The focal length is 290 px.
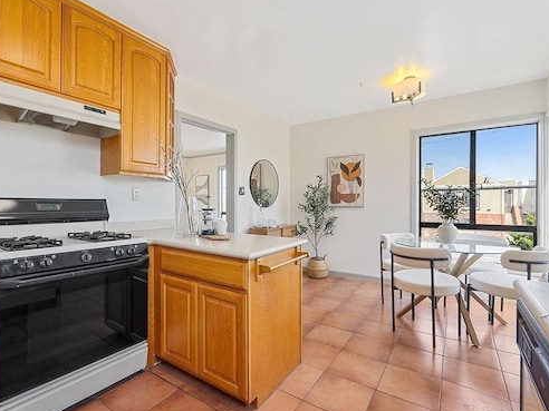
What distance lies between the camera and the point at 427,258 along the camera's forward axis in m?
2.28

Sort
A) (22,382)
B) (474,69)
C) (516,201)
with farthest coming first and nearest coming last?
(516,201), (474,69), (22,382)

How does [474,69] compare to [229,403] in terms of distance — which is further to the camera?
[474,69]

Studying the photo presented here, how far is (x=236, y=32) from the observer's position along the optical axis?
2295 millimetres

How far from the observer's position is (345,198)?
14.7 feet

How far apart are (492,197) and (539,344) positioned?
352cm

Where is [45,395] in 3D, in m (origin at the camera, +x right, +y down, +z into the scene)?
(-1.21, 1.01, 1.47)

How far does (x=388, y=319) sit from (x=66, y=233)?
2.94m

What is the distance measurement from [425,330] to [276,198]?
2.74 m

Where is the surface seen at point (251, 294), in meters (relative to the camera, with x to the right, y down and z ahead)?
(-0.13, 0.49, 1.56)

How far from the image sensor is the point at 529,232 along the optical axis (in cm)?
341

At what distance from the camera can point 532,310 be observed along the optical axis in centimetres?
89

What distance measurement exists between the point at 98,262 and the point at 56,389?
695mm

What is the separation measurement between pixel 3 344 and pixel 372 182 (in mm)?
4146

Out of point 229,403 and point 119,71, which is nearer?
point 229,403

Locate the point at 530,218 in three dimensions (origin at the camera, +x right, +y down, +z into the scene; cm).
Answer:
(299, 16, 341)

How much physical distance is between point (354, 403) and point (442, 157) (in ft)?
11.3

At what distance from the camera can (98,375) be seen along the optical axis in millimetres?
1696

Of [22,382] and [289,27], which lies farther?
[289,27]

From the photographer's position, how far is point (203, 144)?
20.1 ft

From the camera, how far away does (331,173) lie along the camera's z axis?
4.61 metres

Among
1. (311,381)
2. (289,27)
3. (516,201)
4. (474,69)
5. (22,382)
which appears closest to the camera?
(22,382)

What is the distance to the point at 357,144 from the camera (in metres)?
4.40
